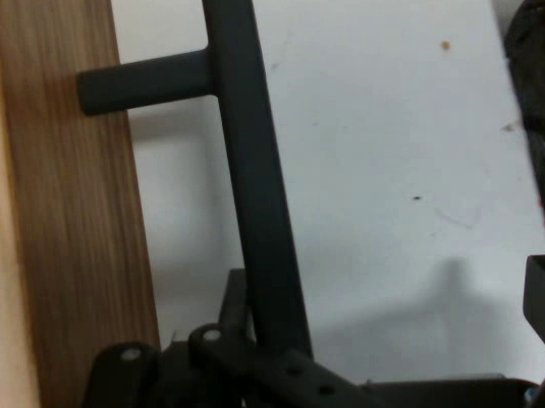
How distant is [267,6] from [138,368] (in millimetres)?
176

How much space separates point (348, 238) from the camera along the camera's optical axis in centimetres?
23.9

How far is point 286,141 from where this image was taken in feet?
0.81

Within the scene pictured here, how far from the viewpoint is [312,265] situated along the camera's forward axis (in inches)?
9.43

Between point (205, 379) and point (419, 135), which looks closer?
point (205, 379)

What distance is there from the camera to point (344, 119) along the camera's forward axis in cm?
24.5

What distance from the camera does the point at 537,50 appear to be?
0.63 m

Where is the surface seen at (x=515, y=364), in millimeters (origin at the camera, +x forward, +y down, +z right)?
(228, 60, 90)

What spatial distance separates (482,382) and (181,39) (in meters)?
0.19

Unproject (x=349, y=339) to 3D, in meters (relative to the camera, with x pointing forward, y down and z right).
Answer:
(0.235, 0.052, 0.030)

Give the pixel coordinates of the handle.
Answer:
[252, 167]

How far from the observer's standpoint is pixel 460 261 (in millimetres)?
234

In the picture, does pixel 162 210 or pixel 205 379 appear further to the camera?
pixel 162 210

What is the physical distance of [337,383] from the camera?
0.355ft

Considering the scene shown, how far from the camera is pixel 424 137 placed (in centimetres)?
24.0

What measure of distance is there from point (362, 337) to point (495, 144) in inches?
3.55
